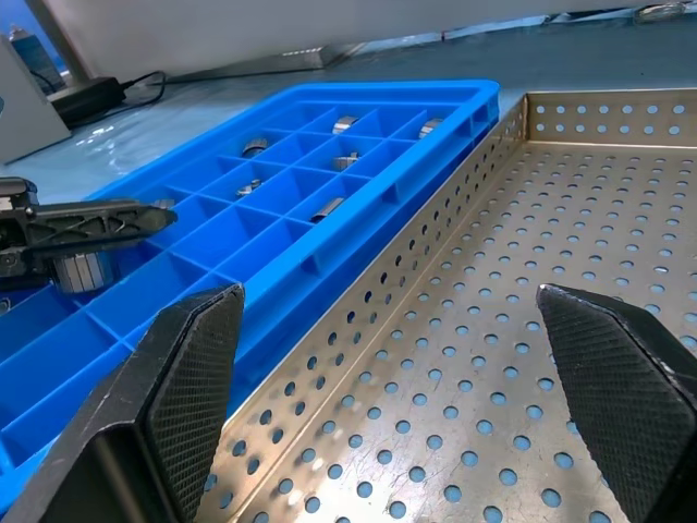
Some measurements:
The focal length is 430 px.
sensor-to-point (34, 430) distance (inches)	7
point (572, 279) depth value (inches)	9
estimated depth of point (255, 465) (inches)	7
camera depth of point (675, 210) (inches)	10
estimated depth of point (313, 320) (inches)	8
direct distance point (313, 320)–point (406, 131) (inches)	8
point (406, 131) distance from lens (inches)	13
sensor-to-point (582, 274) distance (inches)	9
